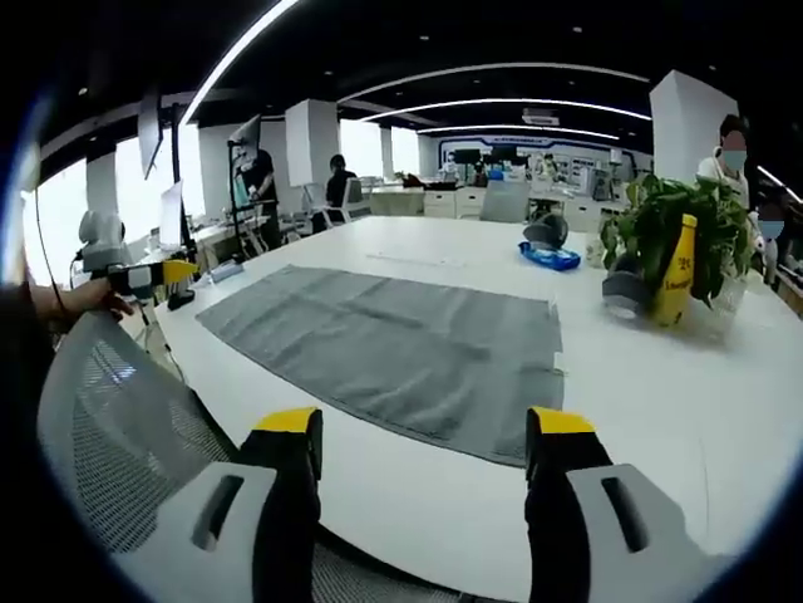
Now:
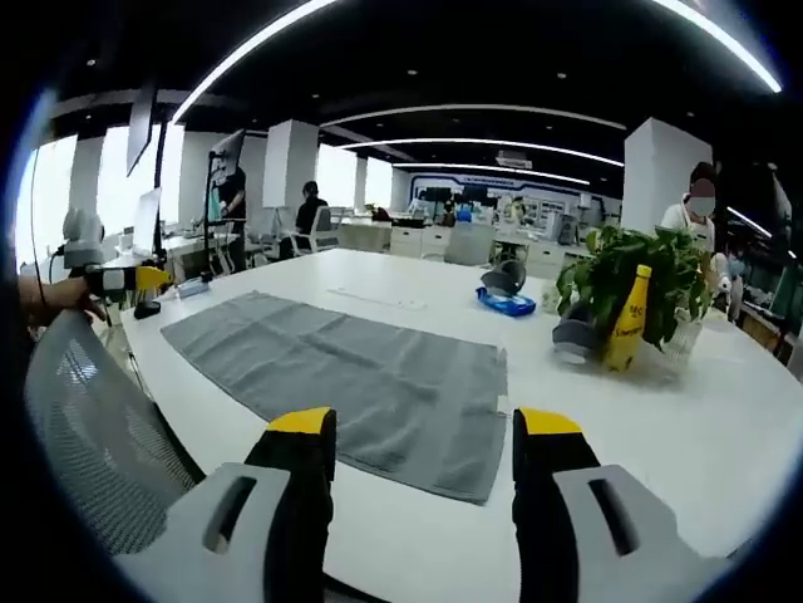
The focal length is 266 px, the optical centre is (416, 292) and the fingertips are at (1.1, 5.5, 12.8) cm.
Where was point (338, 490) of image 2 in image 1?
[384, 462]
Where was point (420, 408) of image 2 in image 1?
[473, 369]
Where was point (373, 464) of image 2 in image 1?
[425, 431]
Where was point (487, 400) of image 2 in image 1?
[542, 357]
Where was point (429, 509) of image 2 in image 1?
[484, 478]
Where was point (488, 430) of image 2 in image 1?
[546, 389]
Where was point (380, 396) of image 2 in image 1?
[430, 358]
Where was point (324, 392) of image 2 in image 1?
[369, 358]
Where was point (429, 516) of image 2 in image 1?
[482, 486]
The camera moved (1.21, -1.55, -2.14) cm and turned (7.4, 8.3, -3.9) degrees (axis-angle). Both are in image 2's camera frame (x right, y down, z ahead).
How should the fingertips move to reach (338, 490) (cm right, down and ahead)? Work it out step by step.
Same point in image 1: (384, 462)
Lens distortion: too large to triangulate
Estimated depth ~ 19.6 cm
Right of the camera ~ -7.6 cm
Down from the camera ~ 19.2 cm
From the fingertips = (right, down, depth) - fingertips = (-7.6, 19.2, 19.6) - (1.1, 5.5, 12.8) = (-8.7, 13.7, 6.8) cm
Would the fingertips close on that exact spot? no
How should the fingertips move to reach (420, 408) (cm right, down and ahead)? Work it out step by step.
Same point in image 1: (473, 369)
Lens distortion: small
Without the rotation = (473, 369) rotated by (-7.4, -8.3, 3.9) degrees = (429, 409)
Disparity in x = 429 - 420 = 9 px, too small to triangulate
Estimated depth ~ 32.5 cm
Right of the camera ~ 0.6 cm
Down from the camera ~ 15.2 cm
From the fingertips = (right, down, depth) - fingertips = (0.6, 15.2, 32.5) - (1.1, 5.5, 12.8) = (-0.5, 9.7, 19.7) cm
Would the fingertips close on that exact spot? no
